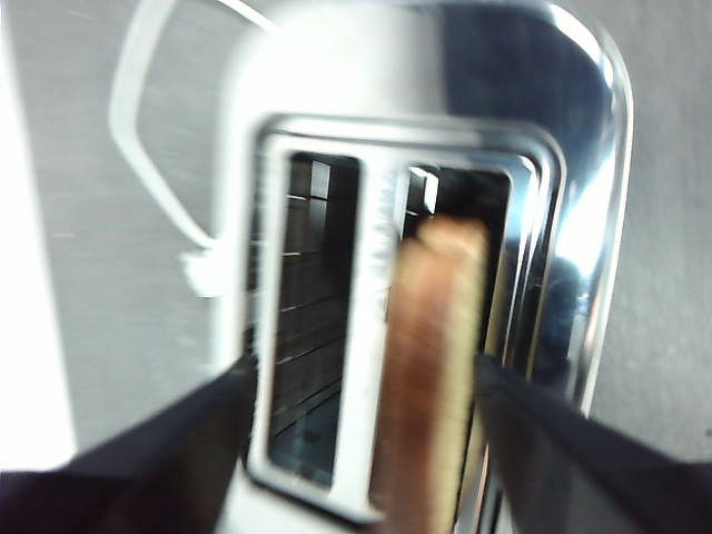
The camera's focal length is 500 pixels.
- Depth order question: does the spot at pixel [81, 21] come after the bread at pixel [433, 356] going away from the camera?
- yes
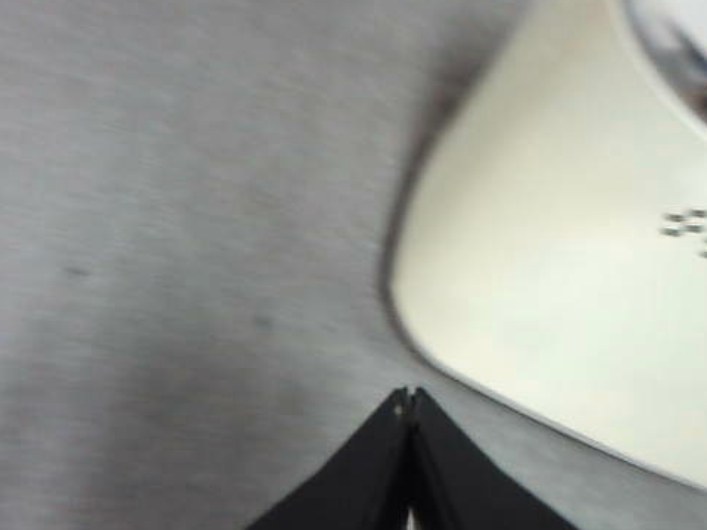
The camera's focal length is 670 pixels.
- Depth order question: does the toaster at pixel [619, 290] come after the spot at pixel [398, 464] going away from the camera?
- yes
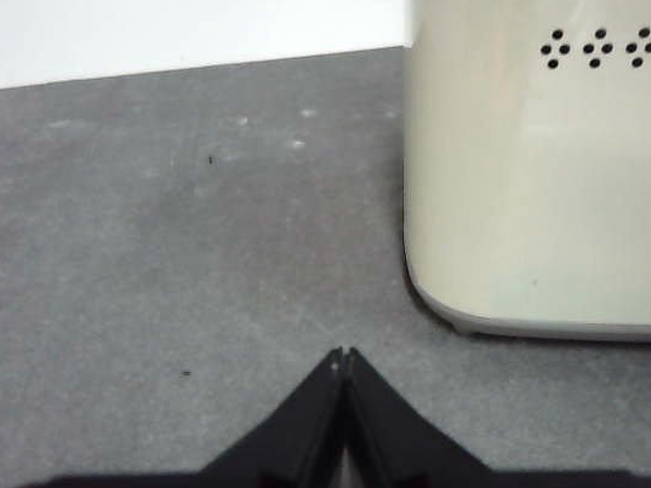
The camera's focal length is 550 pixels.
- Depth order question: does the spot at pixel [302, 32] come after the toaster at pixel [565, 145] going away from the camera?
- yes
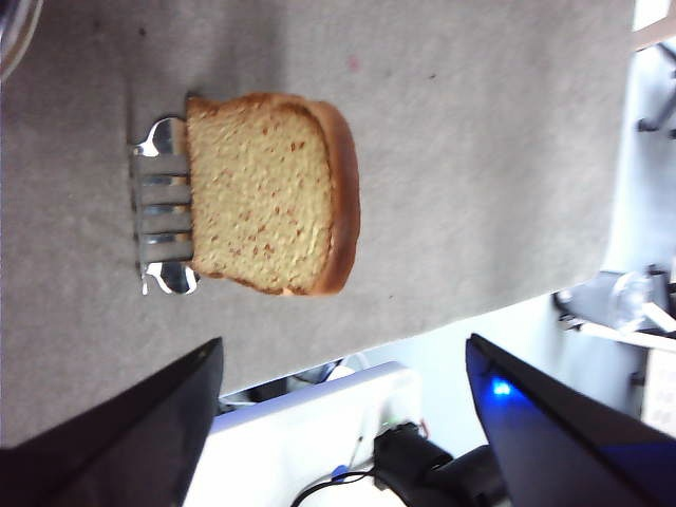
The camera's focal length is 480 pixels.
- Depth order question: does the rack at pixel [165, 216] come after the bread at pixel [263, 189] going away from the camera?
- yes
